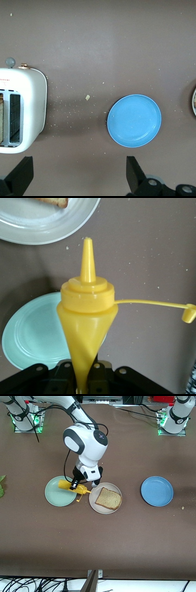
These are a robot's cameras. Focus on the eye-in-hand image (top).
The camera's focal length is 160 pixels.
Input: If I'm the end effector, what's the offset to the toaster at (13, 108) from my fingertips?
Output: 19.2 centimetres to the left, 1.7 centimetres up, 25.0 centimetres forward
